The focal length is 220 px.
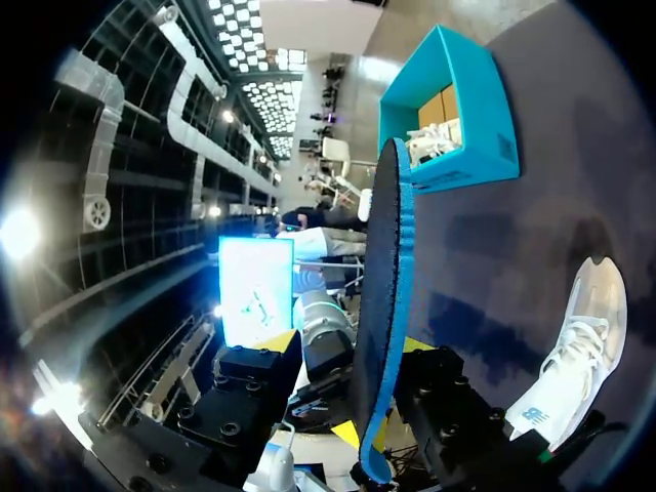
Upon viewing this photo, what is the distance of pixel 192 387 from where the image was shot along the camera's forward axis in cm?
433.3

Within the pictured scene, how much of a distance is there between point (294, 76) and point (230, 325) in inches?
316.24

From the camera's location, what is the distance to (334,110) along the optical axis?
266.21 inches

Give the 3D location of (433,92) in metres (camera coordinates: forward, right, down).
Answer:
(0.443, 0.253, -0.446)

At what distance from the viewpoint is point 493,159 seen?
240mm

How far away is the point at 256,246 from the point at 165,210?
480.8 centimetres

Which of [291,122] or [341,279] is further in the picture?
[291,122]

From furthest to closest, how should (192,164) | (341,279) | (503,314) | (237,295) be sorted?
(192,164) > (341,279) > (237,295) > (503,314)

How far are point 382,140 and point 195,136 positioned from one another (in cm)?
658.7

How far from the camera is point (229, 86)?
16.981ft

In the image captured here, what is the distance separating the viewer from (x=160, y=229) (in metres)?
4.05

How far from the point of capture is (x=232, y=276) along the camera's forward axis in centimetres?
160.7

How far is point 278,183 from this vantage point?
7.74 m

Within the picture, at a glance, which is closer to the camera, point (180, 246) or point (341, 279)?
point (341, 279)

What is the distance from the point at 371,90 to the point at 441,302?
4.50 meters

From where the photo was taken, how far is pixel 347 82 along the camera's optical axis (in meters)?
5.13

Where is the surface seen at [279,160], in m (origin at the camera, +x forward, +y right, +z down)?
(7.521, -2.433, -3.517)

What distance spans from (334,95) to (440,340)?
838.4 centimetres

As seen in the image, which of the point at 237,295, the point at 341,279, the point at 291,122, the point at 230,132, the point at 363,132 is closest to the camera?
the point at 237,295

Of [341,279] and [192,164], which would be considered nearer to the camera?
[341,279]

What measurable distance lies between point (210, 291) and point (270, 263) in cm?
618.7

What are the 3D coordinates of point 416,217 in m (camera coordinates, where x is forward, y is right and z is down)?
(0.638, 0.230, -0.106)

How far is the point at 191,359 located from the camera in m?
4.89
